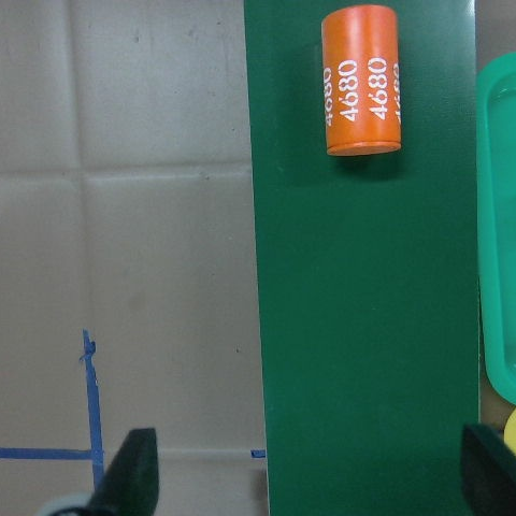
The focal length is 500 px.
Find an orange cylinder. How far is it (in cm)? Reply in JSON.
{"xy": [359, 32], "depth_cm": 28.8}
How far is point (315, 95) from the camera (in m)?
0.325
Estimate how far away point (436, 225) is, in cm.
32.8
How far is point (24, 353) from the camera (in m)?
0.438
